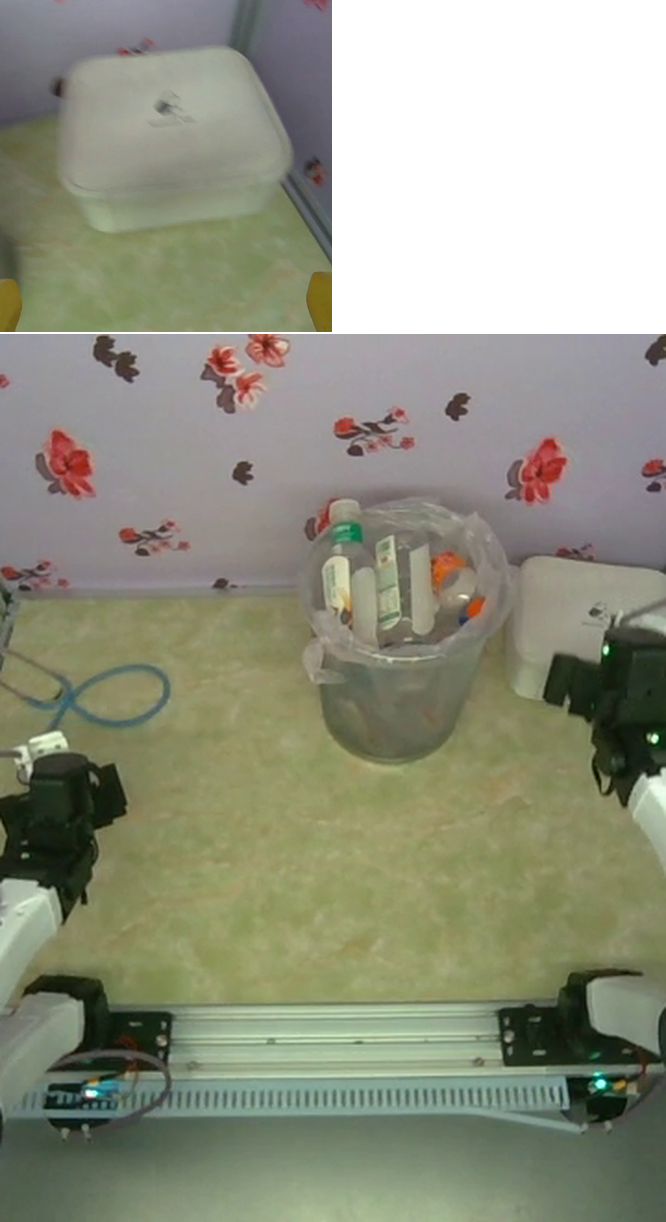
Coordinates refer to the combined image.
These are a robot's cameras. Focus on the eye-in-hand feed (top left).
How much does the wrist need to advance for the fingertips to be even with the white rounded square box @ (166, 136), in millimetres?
Approx. 249 millimetres
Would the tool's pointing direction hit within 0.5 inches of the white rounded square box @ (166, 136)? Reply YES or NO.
NO
